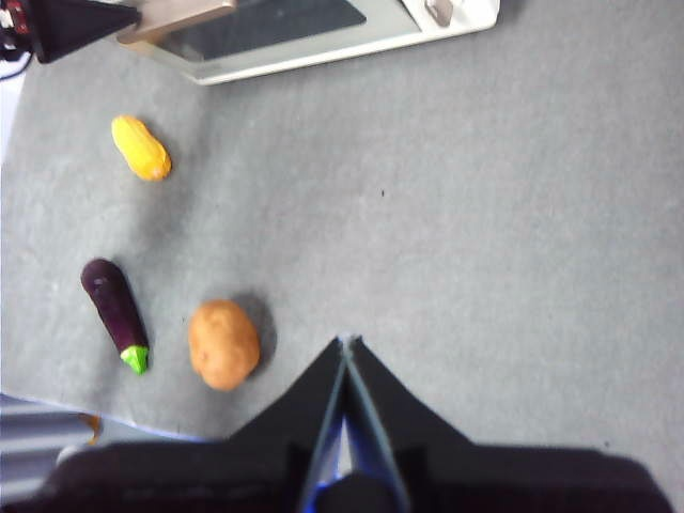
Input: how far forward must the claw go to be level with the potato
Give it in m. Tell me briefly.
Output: Approx. 0.273 meters.
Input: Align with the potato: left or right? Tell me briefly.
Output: Left, as far as I can tell.
